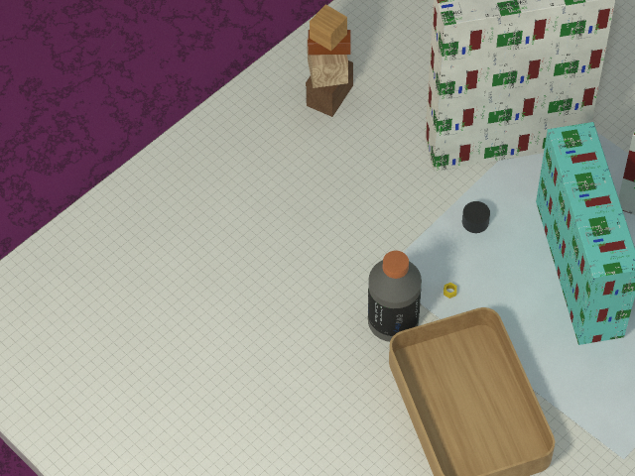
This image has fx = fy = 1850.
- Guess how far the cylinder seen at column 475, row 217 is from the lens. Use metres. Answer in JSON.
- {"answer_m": 2.3}
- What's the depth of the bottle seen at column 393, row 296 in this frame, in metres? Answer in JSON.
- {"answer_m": 2.1}
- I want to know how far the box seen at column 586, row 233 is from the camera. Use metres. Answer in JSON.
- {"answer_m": 2.1}
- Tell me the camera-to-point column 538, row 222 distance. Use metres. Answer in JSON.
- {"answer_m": 2.3}
